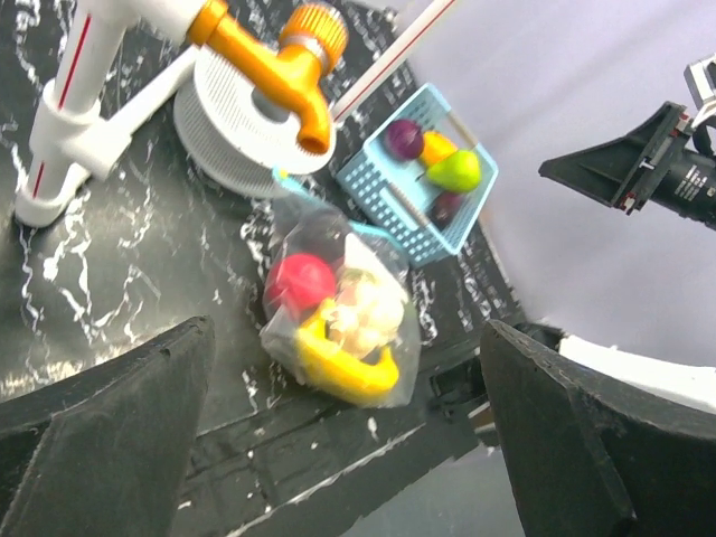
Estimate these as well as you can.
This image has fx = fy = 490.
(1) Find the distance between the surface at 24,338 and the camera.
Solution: 0.397 m
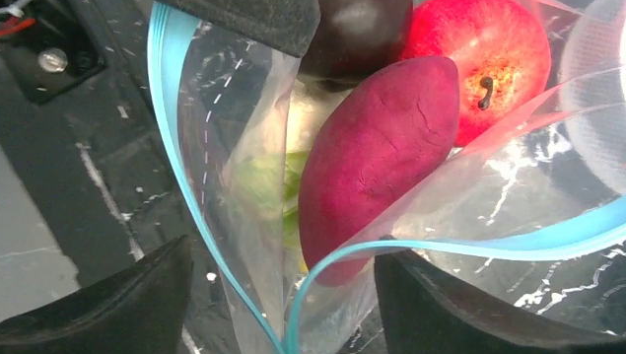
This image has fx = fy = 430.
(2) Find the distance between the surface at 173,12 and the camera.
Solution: 0.092 m
